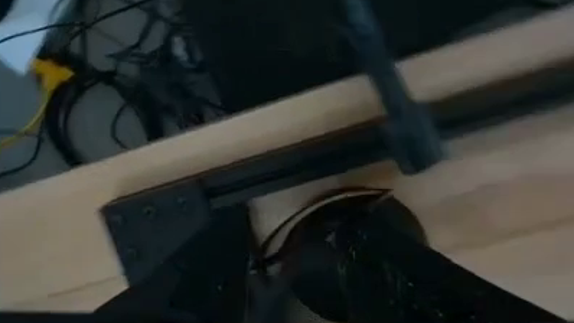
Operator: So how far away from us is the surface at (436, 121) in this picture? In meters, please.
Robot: 0.230 meters
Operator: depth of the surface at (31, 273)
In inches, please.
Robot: 11.6 inches
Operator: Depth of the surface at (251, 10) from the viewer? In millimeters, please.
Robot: 591 millimeters
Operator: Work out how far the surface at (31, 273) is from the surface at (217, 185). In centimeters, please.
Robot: 14.8 centimeters
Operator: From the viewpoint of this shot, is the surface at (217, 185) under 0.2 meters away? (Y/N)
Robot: N
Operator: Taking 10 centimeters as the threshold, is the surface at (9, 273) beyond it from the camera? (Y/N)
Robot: Y
